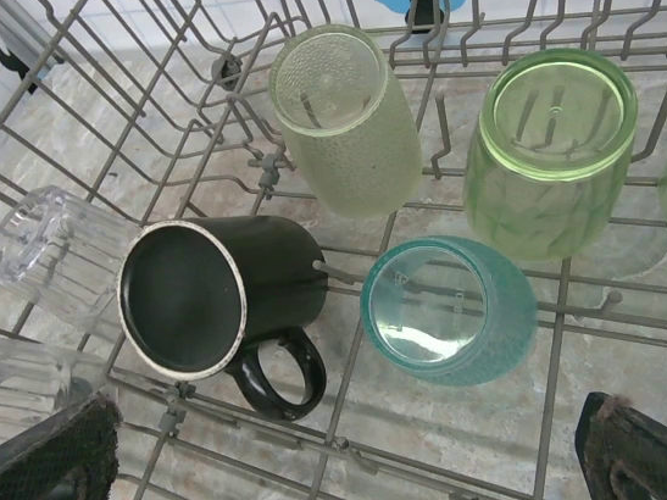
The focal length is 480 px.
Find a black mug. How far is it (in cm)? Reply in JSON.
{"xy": [212, 288], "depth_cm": 22.9}
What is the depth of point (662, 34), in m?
0.334
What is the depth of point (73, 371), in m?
0.286
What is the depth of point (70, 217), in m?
0.289
